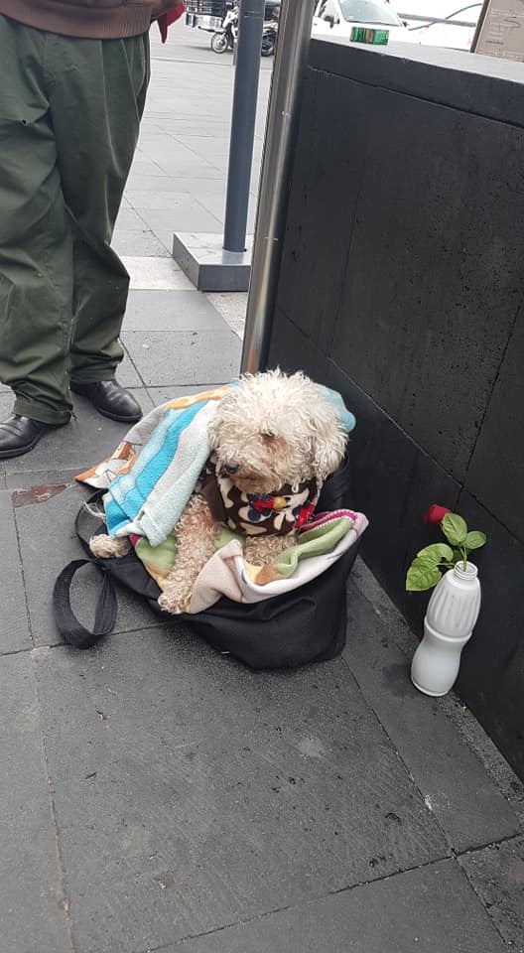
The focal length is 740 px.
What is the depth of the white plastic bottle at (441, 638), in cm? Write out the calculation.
Endpoints: (469, 561), (425, 695)
Real span: about 38.9 cm
Span in the image = sqrt((469 - 425)^2 + (695 - 561)^2) = 141 px
Distance = focal length * real span / span in the image = 740 * 38.9 / 141 = 204.2 cm
